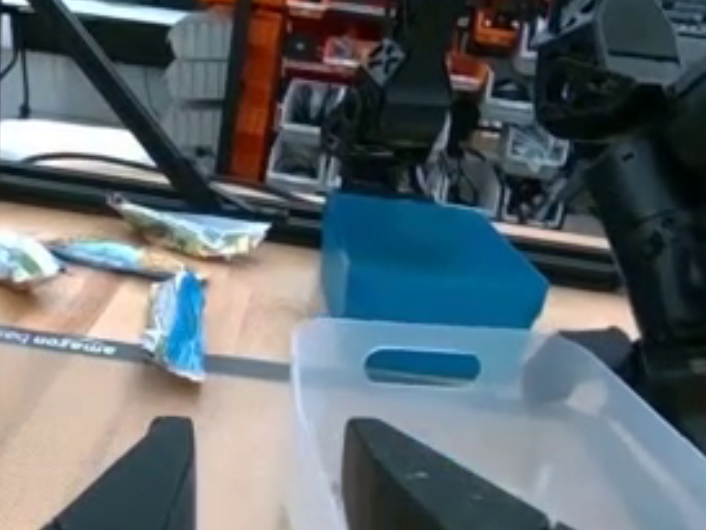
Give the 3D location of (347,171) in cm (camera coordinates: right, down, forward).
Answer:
(-0.7, -7.9, 73.4)

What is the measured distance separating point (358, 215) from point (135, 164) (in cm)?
26.2

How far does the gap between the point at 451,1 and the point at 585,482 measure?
382mm

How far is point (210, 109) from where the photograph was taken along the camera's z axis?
100.63 inches

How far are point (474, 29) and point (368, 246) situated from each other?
1.817m

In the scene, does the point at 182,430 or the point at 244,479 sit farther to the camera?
the point at 244,479

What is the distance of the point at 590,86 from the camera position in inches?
18.97

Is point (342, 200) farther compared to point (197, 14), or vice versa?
point (197, 14)

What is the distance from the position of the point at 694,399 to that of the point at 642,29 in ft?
0.639

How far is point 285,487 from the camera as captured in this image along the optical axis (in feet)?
1.299

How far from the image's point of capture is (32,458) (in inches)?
14.71

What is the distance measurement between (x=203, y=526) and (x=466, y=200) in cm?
217.1

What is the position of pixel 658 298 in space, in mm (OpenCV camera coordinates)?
(142, 17, 433)

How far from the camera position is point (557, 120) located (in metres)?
0.508

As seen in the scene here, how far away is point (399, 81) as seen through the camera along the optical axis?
2.225 ft

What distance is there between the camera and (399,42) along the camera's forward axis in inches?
26.32

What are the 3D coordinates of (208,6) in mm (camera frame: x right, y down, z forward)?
(-457, -809, 2627)

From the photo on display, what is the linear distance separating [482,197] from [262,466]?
6.958ft

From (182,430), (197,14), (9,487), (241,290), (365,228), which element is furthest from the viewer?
(197,14)

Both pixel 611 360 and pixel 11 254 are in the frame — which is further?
pixel 11 254

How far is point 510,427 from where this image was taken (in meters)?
0.448

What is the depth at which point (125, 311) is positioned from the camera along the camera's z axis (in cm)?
54.9

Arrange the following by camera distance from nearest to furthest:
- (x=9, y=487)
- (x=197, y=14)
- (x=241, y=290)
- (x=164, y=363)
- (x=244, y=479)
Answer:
(x=9, y=487), (x=244, y=479), (x=164, y=363), (x=241, y=290), (x=197, y=14)
